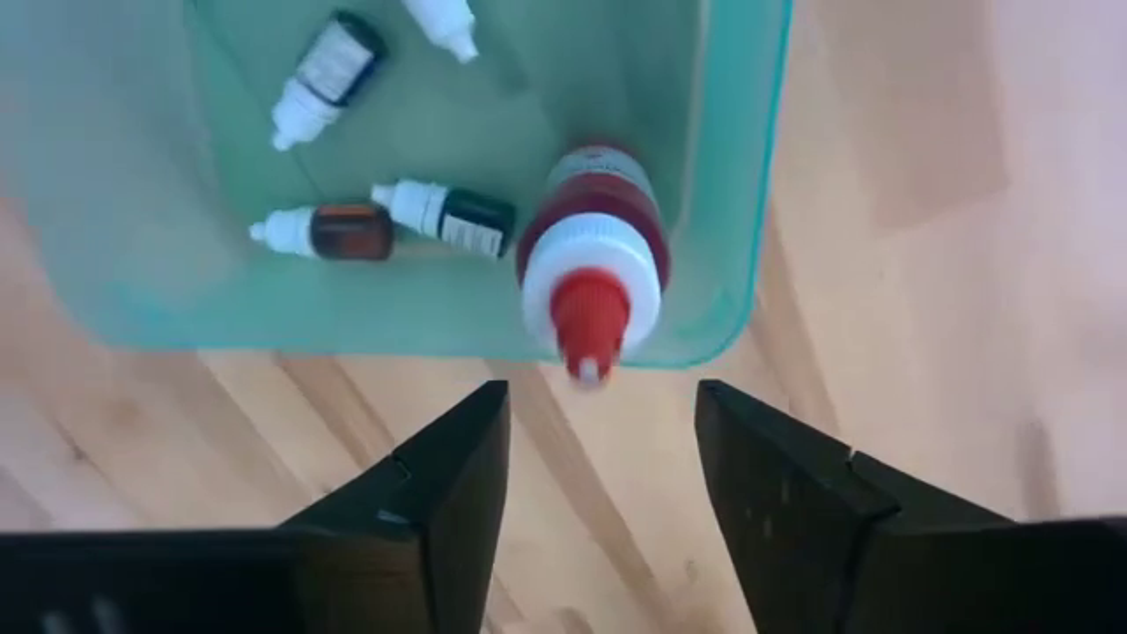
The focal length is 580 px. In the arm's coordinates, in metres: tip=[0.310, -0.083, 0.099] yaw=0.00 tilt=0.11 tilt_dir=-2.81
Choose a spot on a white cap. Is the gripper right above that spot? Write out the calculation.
White cap: at (279, 231)
Spot straight below the gripper: (622, 254)
Gap right in the picture ≈ -0.118 m
Gap up in the picture ≈ 0.009 m
Picture right, in the arm's axes = (cos(yaw), sin(yaw)) = (cos(0.00), sin(0.00)) = (1.000, 0.000)
Picture up, in the arm's axes = (-sin(yaw), cos(yaw)) = (0.000, 1.000)
Move = gap right · picture right + gap up · picture up = -0.118 · (1.000, 0.000) + 0.009 · (0.000, 1.000) = (-0.118, 0.009) m
Goal = tip + move = (0.310, -0.083) + (-0.118, 0.009) = (0.192, -0.074) m
Distance to move = √((-0.118)² + 0.009²) = 0.118 m
Lined up (within 0.02 m)? 0.118 ≥ 0.02, so no
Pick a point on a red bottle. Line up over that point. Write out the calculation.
Red bottle: at (617, 252)
Spot straight below the gripper: (622, 254)
Gap right in the picture ≈ -0.001 m
Gap up in the picture ≈ 0.025 m
Picture right, in the arm's axes = (cos(yaw), sin(yaw)) = (cos(0.00), sin(0.00)) = (1.000, 0.000)
Picture up, in the arm's axes = (-sin(yaw), cos(yaw)) = (0.000, 1.000)
Move = gap right · picture right + gap up · picture up = -0.001 · (1.000, 0.000) + 0.025 · (0.000, 1.000) = (-0.001, 0.025) m
Goal = tip + move = (0.310, -0.083) + (-0.001, 0.025) = (0.309, -0.058) m
Distance to move = √((-0.001)² + 0.025²) = 0.025 m
Already lined up (within 0.02 m)? 0.025 ≥ 0.02, so no
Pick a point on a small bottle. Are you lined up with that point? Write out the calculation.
Small bottle: at (346, 53)
Spot straight below the gripper: (622, 254)
Gap right in the picture ≈ -0.084 m
Gap up in the picture ≈ 0.065 m
Picture right, in the arm's axes = (cos(yaw), sin(yaw)) = (cos(0.00), sin(0.00)) = (1.000, 0.000)
Picture up, in the arm's axes = (-sin(yaw), cos(yaw)) = (0.000, 1.000)
Move = gap right · picture right + gap up · picture up = -0.084 · (1.000, 0.000) + 0.065 · (0.000, 1.000) = (-0.084, 0.065) m
Goal = tip + move = (0.310, -0.083) + (-0.084, 0.065) = (0.226, -0.018) m
Distance to move = √((-0.084)² + 0.065²) = 0.106 m
Lined up (within 0.02 m)? 0.106 ≥ 0.02, so no
